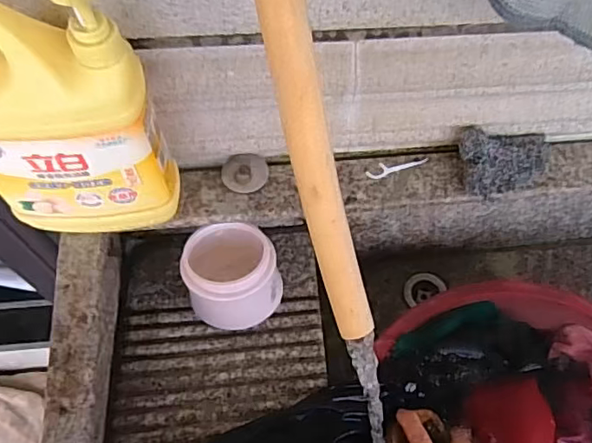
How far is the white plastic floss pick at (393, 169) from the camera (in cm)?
57.6
